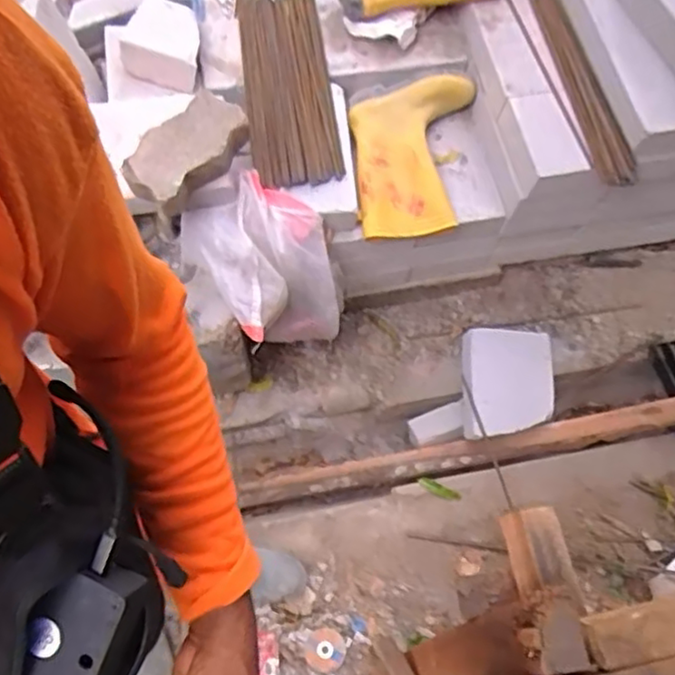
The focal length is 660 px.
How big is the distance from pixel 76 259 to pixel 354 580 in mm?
1248

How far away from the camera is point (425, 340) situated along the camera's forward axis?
5.460 feet

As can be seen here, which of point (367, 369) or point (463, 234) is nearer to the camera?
point (463, 234)

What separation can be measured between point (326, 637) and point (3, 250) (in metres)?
1.275

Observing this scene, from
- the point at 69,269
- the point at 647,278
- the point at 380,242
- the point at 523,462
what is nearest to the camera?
the point at 69,269

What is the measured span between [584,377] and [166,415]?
148.0 cm

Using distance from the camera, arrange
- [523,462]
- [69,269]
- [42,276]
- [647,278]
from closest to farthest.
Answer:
1. [42,276]
2. [69,269]
3. [523,462]
4. [647,278]

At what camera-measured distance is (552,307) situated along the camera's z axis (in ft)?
5.701

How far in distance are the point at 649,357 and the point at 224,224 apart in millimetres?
1122

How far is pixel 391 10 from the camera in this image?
1490mm

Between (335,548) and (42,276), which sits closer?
(42,276)

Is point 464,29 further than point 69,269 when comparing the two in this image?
Yes

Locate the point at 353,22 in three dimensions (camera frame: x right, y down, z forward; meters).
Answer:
(0.034, -0.694, 1.504)

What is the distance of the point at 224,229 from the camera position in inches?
49.59

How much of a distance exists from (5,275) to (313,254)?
1111mm

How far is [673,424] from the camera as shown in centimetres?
156.4

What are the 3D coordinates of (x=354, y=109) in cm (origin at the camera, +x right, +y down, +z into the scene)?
(3.5, -49.0, 145.7)

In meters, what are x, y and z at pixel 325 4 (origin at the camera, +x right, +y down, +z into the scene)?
(-0.029, -0.759, 1.555)

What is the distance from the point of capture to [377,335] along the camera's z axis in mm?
1660

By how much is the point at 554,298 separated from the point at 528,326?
128 millimetres

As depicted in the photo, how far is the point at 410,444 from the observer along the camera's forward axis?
5.344 ft

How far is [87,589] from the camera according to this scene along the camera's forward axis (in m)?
0.330

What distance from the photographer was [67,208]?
0.879 feet
